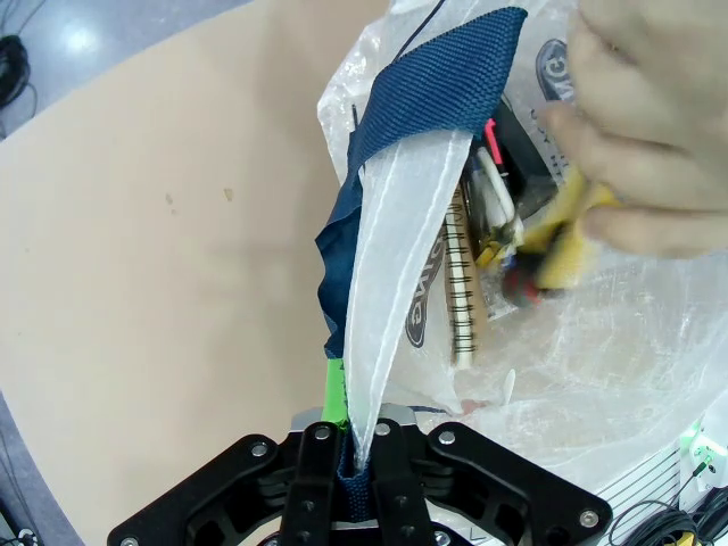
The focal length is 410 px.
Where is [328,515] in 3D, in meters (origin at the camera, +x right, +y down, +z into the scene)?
(-0.007, 0.049, 0.076)

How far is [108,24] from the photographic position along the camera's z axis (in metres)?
1.13

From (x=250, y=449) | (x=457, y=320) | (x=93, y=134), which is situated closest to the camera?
(x=250, y=449)

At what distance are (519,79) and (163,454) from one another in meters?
0.47

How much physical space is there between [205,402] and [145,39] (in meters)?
1.39

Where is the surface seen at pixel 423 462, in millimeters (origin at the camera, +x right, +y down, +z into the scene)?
(16, 48, 100)

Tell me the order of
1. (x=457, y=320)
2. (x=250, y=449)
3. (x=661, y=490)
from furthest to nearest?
(x=661, y=490)
(x=457, y=320)
(x=250, y=449)

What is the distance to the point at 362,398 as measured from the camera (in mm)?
112

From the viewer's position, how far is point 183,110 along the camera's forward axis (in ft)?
1.14

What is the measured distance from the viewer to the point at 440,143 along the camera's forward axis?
0.11 metres

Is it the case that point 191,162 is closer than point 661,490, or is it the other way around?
point 191,162

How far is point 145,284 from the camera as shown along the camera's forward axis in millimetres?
353

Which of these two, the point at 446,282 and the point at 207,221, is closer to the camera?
the point at 446,282

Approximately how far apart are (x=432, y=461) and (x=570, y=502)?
0.04 meters

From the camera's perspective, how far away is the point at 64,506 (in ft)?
1.16

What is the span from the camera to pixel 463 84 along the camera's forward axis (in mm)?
97

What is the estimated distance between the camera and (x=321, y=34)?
353mm

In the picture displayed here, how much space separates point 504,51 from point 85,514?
1.872ft

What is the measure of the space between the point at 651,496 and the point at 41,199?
1.04m

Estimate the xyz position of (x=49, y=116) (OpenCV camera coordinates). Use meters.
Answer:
(-0.348, -0.180, 0.336)

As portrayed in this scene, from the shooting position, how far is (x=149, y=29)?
3.743 ft

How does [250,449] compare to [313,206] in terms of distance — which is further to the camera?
[313,206]

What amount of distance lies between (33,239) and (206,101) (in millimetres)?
242
